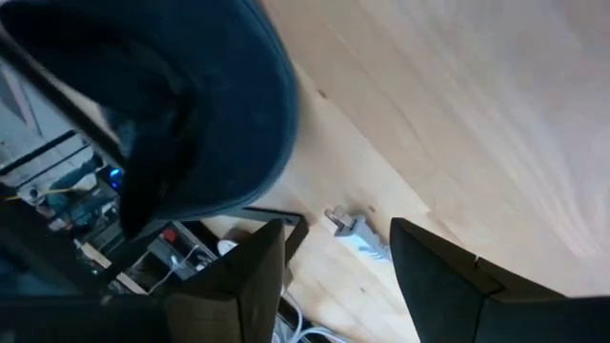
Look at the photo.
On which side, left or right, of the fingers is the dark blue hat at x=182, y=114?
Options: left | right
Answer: left
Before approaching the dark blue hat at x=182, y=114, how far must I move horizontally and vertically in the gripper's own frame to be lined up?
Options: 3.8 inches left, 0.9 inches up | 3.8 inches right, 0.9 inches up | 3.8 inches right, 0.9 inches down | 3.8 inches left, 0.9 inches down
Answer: 3.8 inches left, 0.9 inches up
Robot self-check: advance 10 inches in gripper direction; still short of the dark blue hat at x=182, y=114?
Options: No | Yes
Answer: No
